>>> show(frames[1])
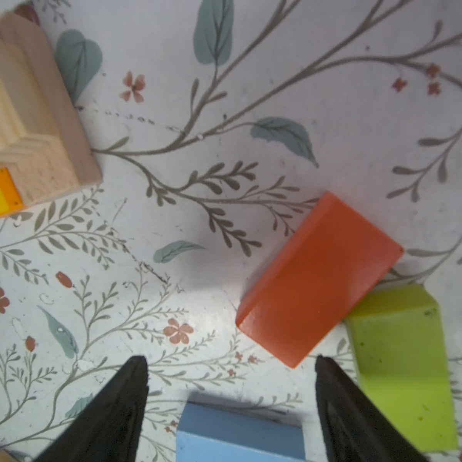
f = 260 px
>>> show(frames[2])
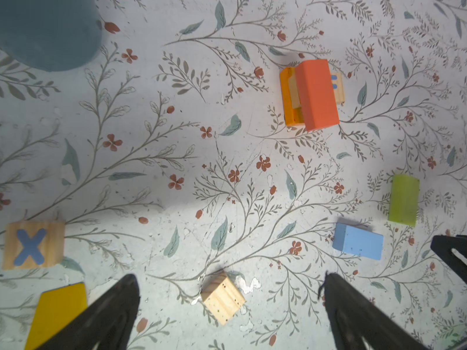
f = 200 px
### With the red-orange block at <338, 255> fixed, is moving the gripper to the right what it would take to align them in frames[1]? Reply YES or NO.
YES

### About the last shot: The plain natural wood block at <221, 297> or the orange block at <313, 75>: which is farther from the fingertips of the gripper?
orange block

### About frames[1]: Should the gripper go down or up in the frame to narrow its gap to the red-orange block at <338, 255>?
up

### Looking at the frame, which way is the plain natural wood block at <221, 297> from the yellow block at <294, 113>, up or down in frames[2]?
down

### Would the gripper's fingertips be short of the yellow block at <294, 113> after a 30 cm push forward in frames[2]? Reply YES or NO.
NO

